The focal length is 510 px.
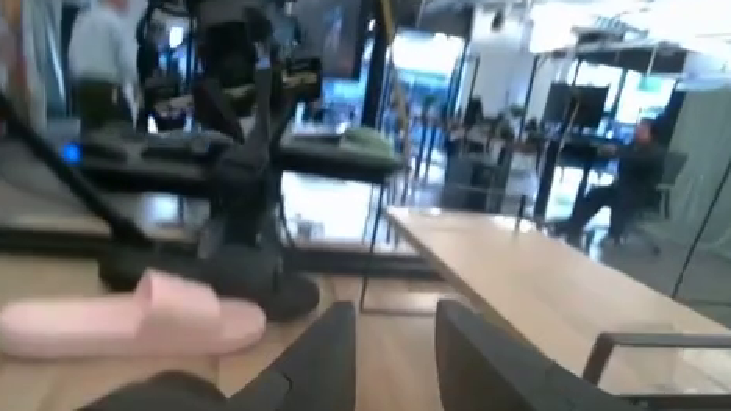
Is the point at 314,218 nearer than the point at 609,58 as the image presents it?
Yes

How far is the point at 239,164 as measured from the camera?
69.8 cm

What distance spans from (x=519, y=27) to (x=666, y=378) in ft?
15.087

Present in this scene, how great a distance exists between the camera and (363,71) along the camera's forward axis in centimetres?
109.1

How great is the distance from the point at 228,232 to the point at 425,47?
3985 mm

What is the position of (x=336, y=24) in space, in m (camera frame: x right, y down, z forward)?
(-0.061, -0.373, 1.060)

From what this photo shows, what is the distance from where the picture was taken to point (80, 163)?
3.256ft

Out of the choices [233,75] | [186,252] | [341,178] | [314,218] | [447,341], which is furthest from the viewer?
[341,178]

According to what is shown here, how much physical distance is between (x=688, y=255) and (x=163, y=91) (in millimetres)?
4303

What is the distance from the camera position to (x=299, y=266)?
775 mm

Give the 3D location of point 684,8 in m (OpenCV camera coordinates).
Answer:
(2.588, -1.594, 4.221)

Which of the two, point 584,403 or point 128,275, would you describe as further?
point 128,275

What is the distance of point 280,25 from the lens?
0.659m

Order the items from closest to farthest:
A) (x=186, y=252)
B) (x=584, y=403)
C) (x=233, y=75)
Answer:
(x=584, y=403), (x=233, y=75), (x=186, y=252)

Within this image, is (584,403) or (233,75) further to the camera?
(233,75)

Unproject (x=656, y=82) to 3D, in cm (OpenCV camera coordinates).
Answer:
(238.4, -100.9, 423.7)

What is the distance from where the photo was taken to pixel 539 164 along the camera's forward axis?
424.4 cm

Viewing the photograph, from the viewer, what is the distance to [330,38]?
42.02 inches

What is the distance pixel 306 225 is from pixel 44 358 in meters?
0.523

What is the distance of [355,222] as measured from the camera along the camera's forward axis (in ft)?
3.298

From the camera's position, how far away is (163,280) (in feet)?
1.664

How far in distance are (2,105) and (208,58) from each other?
0.982ft

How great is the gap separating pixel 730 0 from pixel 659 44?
549 millimetres
